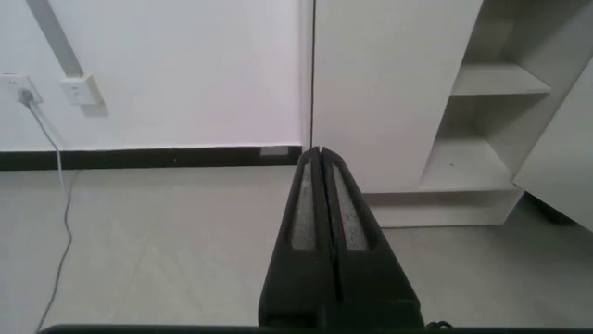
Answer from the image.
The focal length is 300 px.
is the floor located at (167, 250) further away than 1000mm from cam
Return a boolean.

False

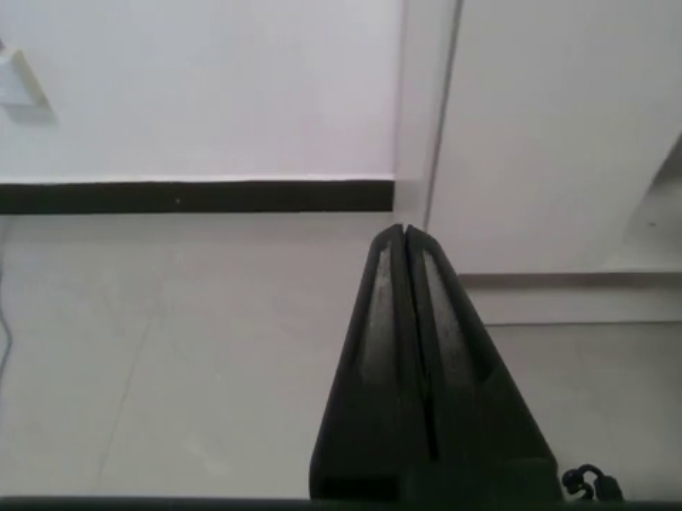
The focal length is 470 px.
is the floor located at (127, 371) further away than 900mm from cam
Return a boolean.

False

